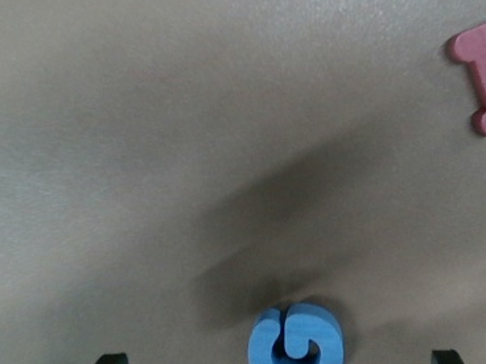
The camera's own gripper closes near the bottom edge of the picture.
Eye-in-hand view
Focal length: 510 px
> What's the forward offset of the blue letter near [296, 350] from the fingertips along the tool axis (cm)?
0.6
